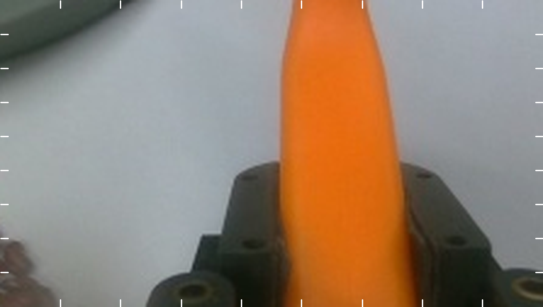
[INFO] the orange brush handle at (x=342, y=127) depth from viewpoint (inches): 3
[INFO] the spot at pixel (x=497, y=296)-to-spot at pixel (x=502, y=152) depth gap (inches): 5
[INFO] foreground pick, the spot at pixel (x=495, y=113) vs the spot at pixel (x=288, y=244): spot at pixel (x=288, y=244)
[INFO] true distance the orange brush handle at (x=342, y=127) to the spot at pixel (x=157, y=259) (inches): 5
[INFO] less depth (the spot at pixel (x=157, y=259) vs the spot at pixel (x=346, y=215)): spot at pixel (x=346, y=215)
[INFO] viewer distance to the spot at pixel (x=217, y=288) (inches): 3
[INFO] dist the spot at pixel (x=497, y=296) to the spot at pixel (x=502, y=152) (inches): 5
